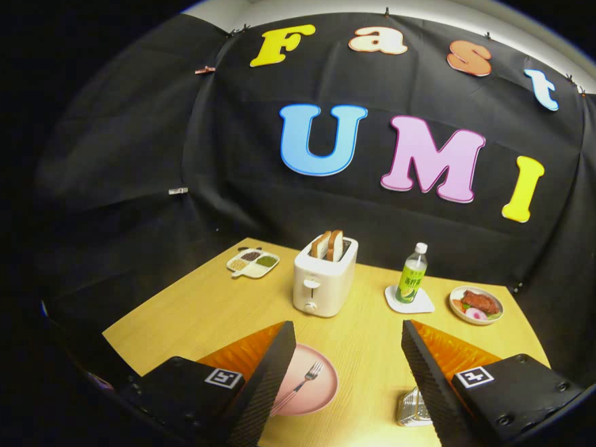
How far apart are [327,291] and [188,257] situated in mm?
889

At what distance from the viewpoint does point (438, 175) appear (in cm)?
65.0

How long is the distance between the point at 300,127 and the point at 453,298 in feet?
2.885

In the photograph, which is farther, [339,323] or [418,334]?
[339,323]

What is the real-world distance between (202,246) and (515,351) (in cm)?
141.1

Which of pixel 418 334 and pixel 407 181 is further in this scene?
pixel 407 181

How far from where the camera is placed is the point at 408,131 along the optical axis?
64.5 cm

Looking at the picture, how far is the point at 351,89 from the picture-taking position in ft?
2.195

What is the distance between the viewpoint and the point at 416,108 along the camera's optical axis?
1.985 feet

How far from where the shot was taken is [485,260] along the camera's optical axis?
2.152 feet

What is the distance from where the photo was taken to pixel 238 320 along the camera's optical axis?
510mm

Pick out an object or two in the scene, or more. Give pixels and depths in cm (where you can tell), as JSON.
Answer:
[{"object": "bottle", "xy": [412, 275], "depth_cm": 51.1}, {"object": "toaster", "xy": [325, 284], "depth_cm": 48.7}, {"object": "desk", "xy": [362, 348], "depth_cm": 40.6}, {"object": "wire holder", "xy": [414, 407]}, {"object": "pink plate", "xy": [313, 389], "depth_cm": 29.5}]

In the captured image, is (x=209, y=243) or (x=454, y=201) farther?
(x=209, y=243)

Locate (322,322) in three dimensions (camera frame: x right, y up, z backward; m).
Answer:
(0.050, -0.285, -0.506)

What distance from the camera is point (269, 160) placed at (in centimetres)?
87.3

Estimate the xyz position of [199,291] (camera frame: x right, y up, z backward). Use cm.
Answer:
(-32.0, -22.9, -61.7)

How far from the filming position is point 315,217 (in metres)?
0.878

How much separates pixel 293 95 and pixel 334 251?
0.712m
